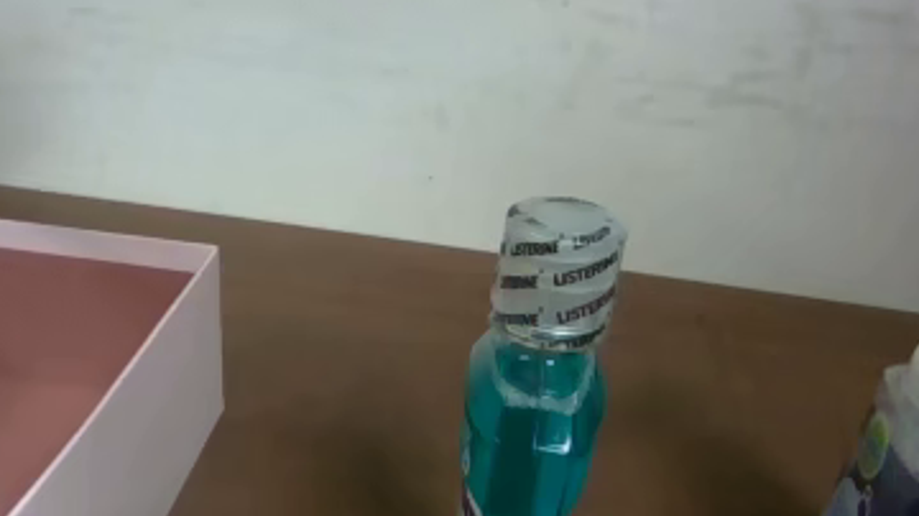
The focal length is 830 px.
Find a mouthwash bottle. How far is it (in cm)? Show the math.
Pixel: (534, 402)
Edge pixels: (461, 459), (585, 479)
Size in pixels = sqrt((585 - 461)**2 + (479 - 459)**2) = 126 px
True size ~ 3.3 cm
Depth = focal length * true size / size in pixels = 830 * 3.3 / 126 = 21.7 cm
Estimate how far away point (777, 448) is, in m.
0.433
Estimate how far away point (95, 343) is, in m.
0.404
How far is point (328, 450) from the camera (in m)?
0.408
